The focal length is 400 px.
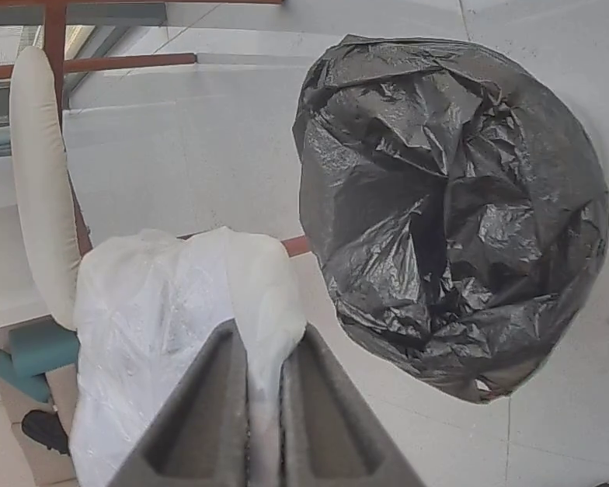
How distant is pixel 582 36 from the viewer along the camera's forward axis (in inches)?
12.96

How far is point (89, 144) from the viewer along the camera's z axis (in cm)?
170.3

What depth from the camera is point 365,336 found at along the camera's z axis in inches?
12.82

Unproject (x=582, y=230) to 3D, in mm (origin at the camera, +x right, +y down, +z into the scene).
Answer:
(147, 1, 197)

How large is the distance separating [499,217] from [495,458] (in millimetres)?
525

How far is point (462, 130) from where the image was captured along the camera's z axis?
0.215m

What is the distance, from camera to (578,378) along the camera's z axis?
45.6 cm

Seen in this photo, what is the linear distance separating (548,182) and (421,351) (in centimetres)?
14.2

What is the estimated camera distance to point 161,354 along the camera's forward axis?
0.325ft

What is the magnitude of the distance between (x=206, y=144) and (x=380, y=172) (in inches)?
27.12

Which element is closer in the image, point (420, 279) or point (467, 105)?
point (467, 105)

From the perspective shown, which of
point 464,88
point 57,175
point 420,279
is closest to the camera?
point 464,88

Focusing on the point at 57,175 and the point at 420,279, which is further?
the point at 57,175

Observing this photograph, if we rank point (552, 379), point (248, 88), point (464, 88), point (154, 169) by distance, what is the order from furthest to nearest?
1. point (154, 169)
2. point (248, 88)
3. point (552, 379)
4. point (464, 88)

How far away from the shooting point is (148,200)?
1.283 m

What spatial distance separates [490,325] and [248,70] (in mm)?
647

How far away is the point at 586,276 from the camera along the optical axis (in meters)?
0.207

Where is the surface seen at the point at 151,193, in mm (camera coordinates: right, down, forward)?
(-490, -146, 1245)

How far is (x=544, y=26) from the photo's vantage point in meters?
0.351

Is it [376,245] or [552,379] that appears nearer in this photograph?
[376,245]

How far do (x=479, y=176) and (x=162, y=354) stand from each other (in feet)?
0.613

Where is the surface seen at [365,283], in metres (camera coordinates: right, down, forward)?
(0.048, 0.032, 0.329)

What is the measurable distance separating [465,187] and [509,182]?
0.088 feet
